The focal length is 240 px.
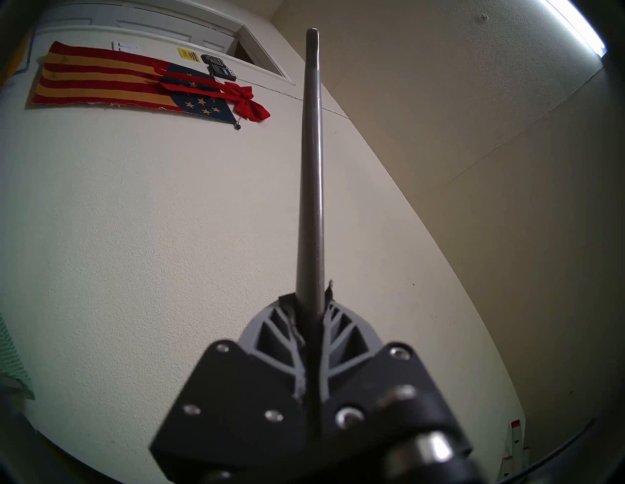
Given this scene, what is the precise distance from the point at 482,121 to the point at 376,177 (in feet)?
2.734

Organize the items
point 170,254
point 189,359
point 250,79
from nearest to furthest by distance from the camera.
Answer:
point 189,359 < point 170,254 < point 250,79

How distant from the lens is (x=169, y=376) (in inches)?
15.79

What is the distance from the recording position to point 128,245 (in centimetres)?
47.1

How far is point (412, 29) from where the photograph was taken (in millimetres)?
1567

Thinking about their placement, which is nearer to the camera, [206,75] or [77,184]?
[77,184]

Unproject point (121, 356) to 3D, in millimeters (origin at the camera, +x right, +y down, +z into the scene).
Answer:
(-337, 215, 366)

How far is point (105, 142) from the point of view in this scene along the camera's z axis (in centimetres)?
53.8

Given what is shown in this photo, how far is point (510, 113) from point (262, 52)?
185.0 centimetres

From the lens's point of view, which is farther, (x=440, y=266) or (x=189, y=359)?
(x=440, y=266)

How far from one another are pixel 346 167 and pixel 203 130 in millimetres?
876

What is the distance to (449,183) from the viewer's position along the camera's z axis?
1677 millimetres

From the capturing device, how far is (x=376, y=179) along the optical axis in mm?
1689

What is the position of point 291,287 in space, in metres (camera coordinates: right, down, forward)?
(-0.052, 0.150, 0.703)

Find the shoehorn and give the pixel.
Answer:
[312, 169]

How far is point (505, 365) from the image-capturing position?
1.579m

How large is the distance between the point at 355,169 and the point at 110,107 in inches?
51.14

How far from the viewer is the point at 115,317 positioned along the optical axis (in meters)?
0.392
